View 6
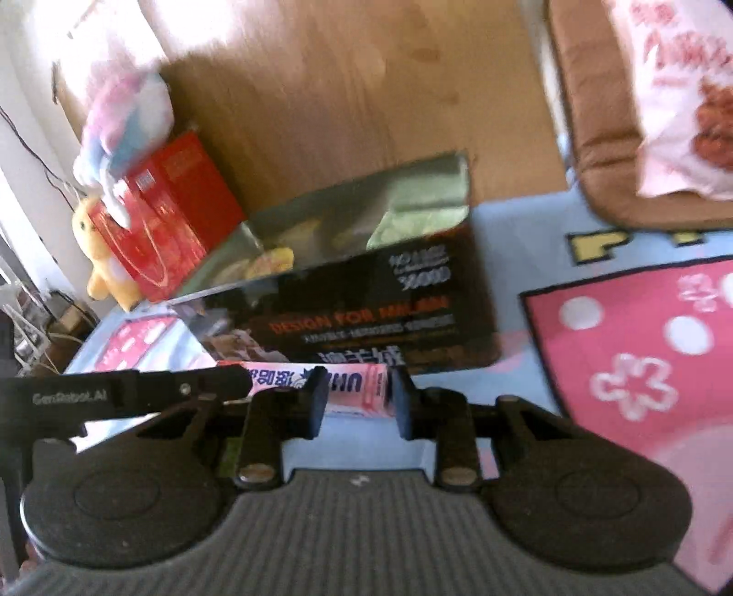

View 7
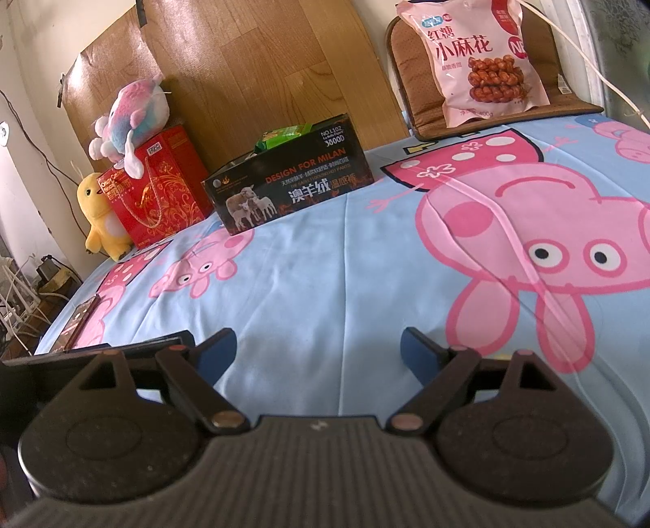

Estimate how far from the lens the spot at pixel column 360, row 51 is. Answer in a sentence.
From the lens, the spot at pixel column 360, row 51 is about 441 mm away.
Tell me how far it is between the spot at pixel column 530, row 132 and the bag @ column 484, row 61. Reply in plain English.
Straight-line distance, the spot at pixel column 530, row 132 to the bag @ column 484, row 61: 147 mm.
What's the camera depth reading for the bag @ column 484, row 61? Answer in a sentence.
In this image, the depth of the bag @ column 484, row 61 is roughly 338 mm.
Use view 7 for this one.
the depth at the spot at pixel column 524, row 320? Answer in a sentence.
From where the picture was taken, the spot at pixel column 524, row 320 is about 129 mm away.
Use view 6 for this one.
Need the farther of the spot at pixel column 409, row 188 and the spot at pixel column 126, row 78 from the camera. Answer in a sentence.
Between the spot at pixel column 409, row 188 and the spot at pixel column 126, row 78, the one lying at greater depth is the spot at pixel column 126, row 78.
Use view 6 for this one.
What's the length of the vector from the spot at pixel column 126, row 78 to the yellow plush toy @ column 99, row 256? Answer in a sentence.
A straight line from the spot at pixel column 126, row 78 to the yellow plush toy @ column 99, row 256 would be 305 mm long.
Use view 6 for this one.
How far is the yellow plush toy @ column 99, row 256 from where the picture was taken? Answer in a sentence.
The yellow plush toy @ column 99, row 256 sits 452 mm from the camera.
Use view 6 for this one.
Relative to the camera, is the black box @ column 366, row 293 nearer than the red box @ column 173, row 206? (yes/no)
Yes
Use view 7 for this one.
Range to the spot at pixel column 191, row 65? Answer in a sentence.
The spot at pixel column 191, row 65 has a depth from the camera of 474 mm.
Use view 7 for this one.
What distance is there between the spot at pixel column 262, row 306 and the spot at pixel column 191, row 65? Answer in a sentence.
The distance separating the spot at pixel column 262, row 306 and the spot at pixel column 191, row 65 is roughly 537 mm.
